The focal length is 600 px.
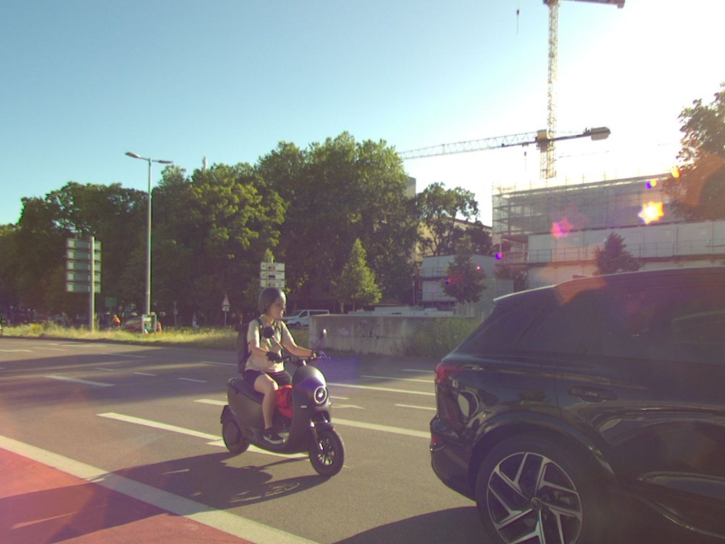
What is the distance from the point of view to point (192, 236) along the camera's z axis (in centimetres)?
6748

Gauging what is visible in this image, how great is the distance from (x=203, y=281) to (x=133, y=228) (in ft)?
68.2

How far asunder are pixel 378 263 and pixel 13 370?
62.4 metres

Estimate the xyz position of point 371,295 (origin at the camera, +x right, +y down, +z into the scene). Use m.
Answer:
(0.58, 1.56, 40.51)

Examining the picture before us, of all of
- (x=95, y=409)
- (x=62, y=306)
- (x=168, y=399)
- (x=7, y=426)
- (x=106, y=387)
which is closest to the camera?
(x=7, y=426)

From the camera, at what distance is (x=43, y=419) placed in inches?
332

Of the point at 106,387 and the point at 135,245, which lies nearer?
the point at 106,387

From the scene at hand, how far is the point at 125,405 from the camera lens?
32.0 feet

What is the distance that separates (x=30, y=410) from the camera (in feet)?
30.4

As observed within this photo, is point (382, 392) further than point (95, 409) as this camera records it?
Yes

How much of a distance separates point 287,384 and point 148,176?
1029 inches

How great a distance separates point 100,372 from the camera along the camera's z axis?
49.9 feet

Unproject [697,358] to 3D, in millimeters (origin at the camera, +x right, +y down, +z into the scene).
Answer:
(1612, 406, 2845)

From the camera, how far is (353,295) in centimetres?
4162

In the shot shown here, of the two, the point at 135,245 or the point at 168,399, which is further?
the point at 135,245

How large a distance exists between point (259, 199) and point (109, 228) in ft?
72.8

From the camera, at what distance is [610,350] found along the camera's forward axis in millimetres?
3118

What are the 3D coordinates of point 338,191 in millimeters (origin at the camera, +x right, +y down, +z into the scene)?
(-3131, -10231, 80576)

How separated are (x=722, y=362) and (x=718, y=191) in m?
60.8

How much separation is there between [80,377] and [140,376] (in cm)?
135

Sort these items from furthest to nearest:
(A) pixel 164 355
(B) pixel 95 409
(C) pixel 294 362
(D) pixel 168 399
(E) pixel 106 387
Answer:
(A) pixel 164 355
(E) pixel 106 387
(D) pixel 168 399
(B) pixel 95 409
(C) pixel 294 362

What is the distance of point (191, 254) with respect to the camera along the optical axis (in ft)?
214

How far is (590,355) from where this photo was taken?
3.39 meters
